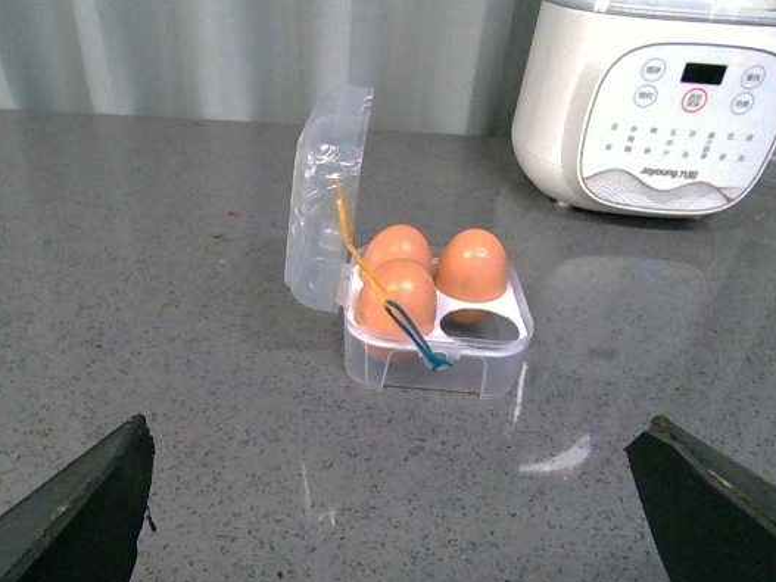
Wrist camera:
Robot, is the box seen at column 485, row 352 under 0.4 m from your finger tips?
yes
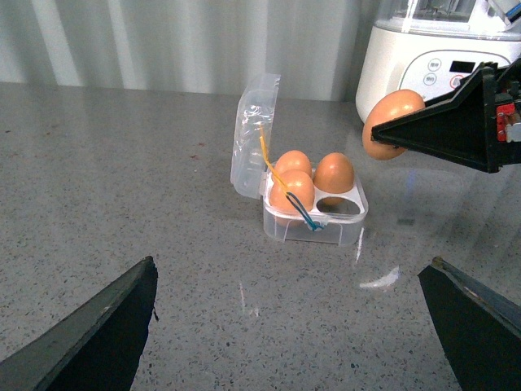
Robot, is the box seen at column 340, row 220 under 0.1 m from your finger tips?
no
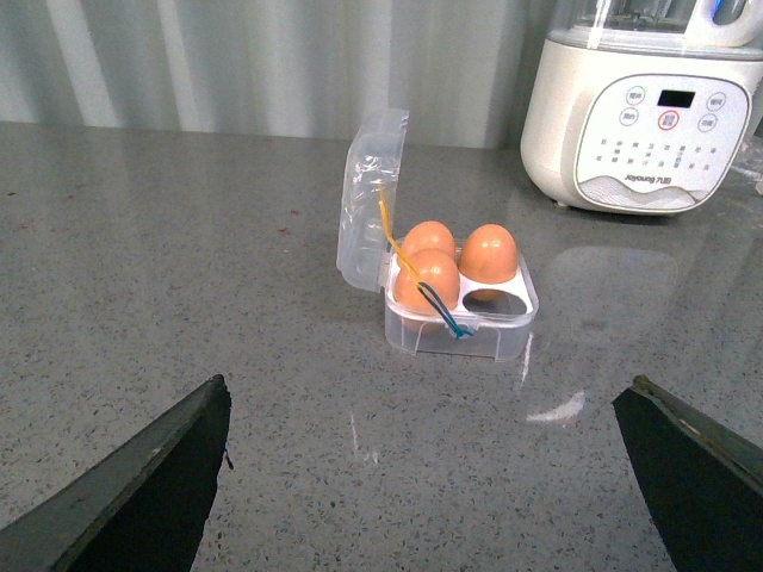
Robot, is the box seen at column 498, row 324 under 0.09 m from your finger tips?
no
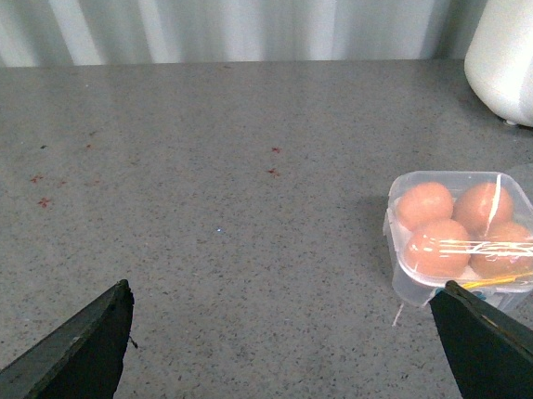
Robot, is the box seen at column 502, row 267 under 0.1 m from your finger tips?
no
